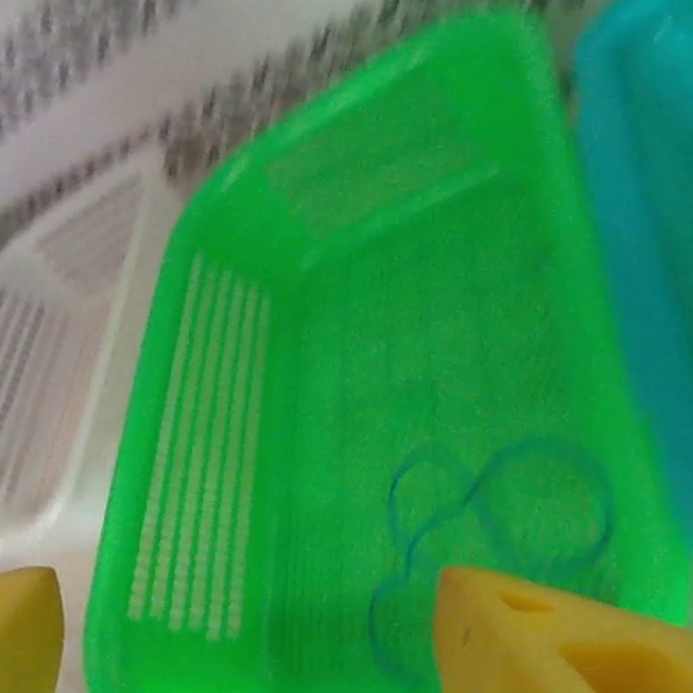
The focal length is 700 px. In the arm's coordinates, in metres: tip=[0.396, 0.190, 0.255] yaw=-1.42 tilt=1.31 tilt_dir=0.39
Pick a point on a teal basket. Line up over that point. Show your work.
Teal basket: pixel (669, 353)
Going straight down, the gripper lands: below the image
Error right in the image ≈ 0.055 m
Error up in the image ≈ 0.102 m
Image right, in the arm's axes = (cos(yaw), sin(yaw)) = (cos(-1.42), sin(-1.42)) = (0.150, -0.989)
Image up, in the arm's axes = (-sin(yaw), cos(yaw)) = (0.989, 0.150)
Move = error right × image right + error up × image up = 0.055 × (0.150, -0.989) + 0.102 × (0.989, 0.150) = (0.109, -0.039) m
Target = tip + move = (0.396, 0.190) + (0.109, -0.039) = (0.505, 0.151) m
Distance to move = √(0.109² + (-0.039)²) = 0.116 m
Lined up already (within 0.02 m)? 0.116 ≥ 0.02, so no
